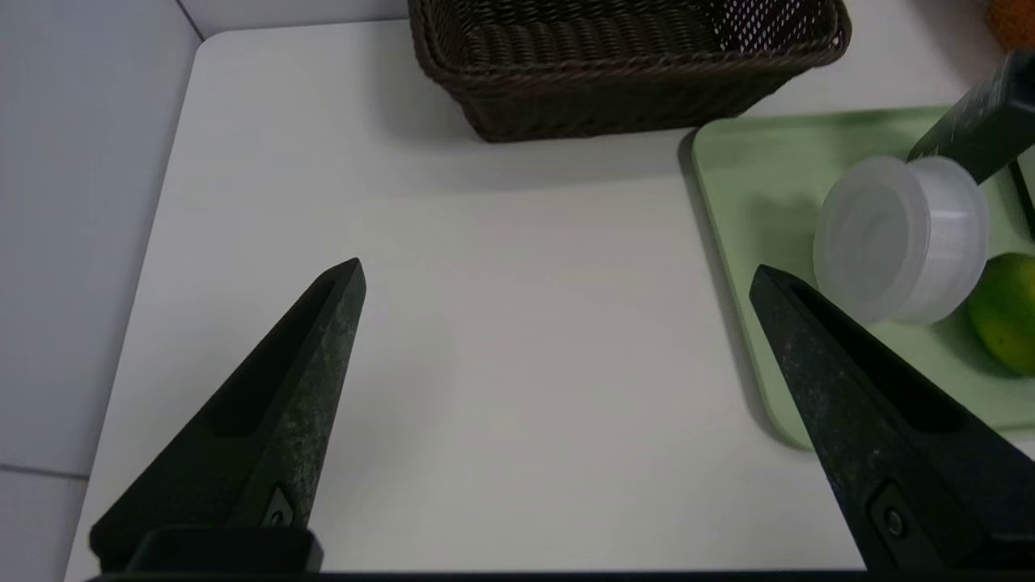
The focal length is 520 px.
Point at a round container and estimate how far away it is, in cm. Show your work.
Pixel: (900, 251)
Edge pixels: (815, 240), (987, 240)
Apparent size = 987 - 815 = 172 px
Real size: about 9.9 cm
Depth = focal length * real size / apparent size = 520 * 9.9 / 172 = 29.9 cm
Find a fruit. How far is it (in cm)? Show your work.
Pixel: (1000, 301)
Edge pixels: (1000, 255), (1000, 360)
Apparent size = 360 - 255 = 105 px
Real size: about 6.7 cm
Depth = focal length * real size / apparent size = 520 * 6.7 / 105 = 33.2 cm
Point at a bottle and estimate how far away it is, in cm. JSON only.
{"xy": [982, 134], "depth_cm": 33.2}
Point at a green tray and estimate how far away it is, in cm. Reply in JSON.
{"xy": [770, 160], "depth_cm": 41.9}
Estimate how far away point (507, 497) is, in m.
0.312
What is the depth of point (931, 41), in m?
0.481
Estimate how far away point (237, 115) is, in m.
0.444
